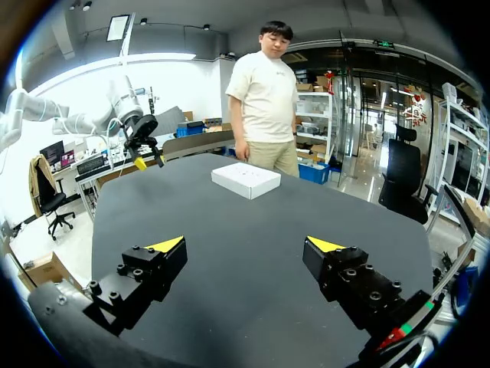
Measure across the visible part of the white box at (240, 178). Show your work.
Actual size ≈ 22.5 cm
Edge pixels: (211, 170), (273, 189)
Size in pixels = sqrt((273 - 211)^2 + (189 - 170)^2) = 65 px
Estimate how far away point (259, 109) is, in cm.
84.7
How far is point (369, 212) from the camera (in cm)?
34.8
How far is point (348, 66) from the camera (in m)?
1.752
